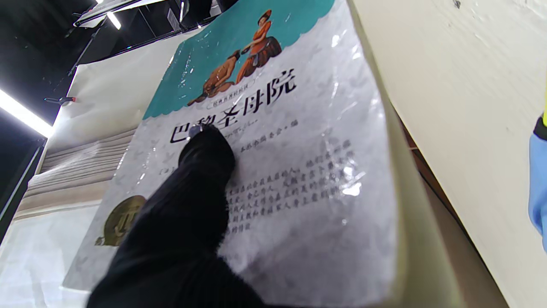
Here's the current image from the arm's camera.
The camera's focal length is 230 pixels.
Q1. Can you tell me which is farther away, the point at (498, 131) or the point at (104, 87)?
a: the point at (498, 131)
b: the point at (104, 87)
A1. b

Q2. Can you tell me which is farther away, the point at (106, 73) or the point at (422, 113)?
a: the point at (106, 73)
b: the point at (422, 113)
A2. a

Q3. Can you tell me which is farther away, the point at (525, 244) or the point at (452, 91)?
a: the point at (525, 244)
b: the point at (452, 91)
A3. b

Q4. Is the point at (506, 196) in excess of 600 millimetres from the lens?
a: Yes
b: No
A4. b

Q5. How far are the point at (506, 196) and the point at (106, 73) from each other?
a: 1099 millimetres
b: 2366 millimetres
A5. a

